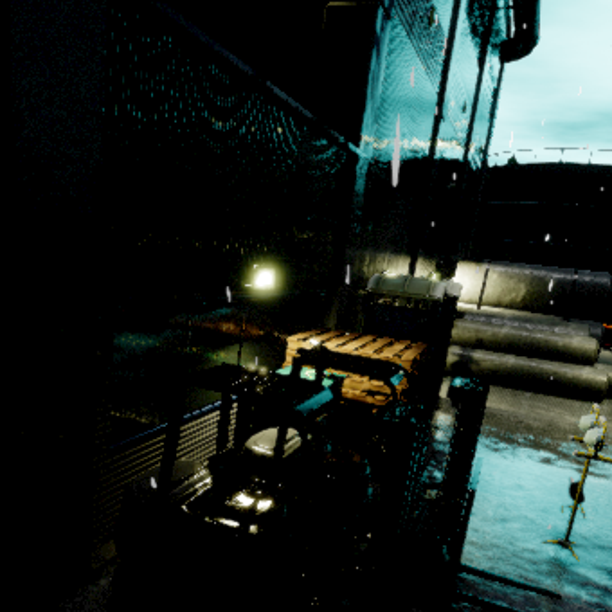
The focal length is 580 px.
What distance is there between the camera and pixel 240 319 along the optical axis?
27.4ft

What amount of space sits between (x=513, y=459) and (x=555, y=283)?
13.7m

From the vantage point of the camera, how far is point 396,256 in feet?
56.1

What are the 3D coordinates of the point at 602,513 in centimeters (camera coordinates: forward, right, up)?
(840, 443, -315)

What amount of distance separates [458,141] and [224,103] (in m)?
18.9

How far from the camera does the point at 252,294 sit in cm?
836

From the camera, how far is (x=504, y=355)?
17.7 m

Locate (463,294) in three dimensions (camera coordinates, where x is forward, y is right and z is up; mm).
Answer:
(23639, 6191, 259)

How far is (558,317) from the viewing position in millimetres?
22185

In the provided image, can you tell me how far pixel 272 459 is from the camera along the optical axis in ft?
19.5

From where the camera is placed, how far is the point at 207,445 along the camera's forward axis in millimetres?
7611

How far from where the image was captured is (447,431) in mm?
11903

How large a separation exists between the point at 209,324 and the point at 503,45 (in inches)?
1150

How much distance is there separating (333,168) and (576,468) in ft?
23.0

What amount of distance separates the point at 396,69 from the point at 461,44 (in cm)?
854

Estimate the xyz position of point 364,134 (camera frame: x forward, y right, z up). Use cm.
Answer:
(1153, 105, 305)

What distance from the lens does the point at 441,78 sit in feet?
61.1
